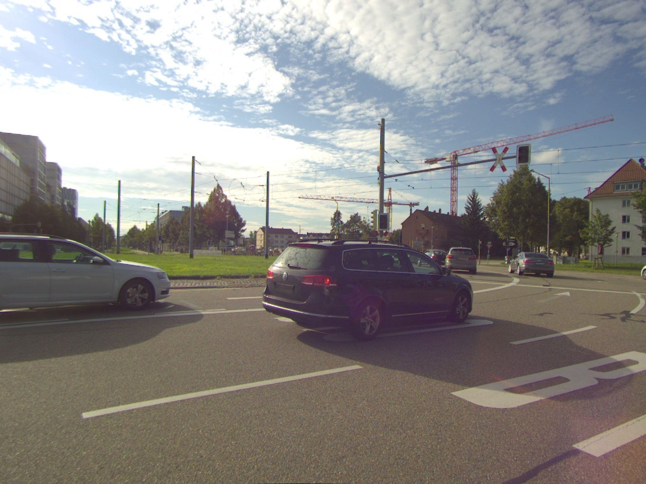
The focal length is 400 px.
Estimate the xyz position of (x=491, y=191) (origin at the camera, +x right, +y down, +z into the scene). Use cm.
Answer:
(2144, -618, 5220)

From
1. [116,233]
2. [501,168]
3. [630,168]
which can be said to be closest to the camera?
[501,168]

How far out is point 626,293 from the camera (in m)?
14.2

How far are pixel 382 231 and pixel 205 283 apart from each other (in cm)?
1379

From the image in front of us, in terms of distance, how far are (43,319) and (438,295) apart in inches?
281

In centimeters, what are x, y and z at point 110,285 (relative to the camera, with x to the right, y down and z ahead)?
(-420, 83, 763)

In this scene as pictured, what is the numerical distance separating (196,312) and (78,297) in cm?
219

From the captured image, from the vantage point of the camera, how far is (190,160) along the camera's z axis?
111 feet

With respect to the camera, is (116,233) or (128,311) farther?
(116,233)

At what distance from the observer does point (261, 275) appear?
5424mm

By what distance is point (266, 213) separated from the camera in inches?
1606

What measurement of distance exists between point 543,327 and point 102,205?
68.8 metres

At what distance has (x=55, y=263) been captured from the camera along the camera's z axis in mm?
7043

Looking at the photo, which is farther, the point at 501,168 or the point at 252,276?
the point at 501,168

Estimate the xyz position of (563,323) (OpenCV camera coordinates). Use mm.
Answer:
(4603, 1505, 7879)

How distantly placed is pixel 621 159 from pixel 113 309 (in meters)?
93.0

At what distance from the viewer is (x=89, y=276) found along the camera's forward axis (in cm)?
737

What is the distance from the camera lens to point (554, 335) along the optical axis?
22.6 ft

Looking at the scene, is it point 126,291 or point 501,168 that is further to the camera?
point 501,168

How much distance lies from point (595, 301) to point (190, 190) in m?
29.9

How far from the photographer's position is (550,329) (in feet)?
23.8

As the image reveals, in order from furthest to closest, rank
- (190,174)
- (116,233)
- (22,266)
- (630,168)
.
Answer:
1. (630,168)
2. (116,233)
3. (190,174)
4. (22,266)

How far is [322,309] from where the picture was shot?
562cm
